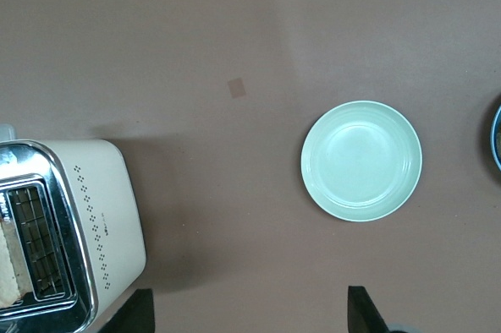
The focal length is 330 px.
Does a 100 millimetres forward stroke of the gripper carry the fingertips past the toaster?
No
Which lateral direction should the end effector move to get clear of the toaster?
right
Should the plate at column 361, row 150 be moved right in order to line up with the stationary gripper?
No
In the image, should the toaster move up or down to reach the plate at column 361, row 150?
up
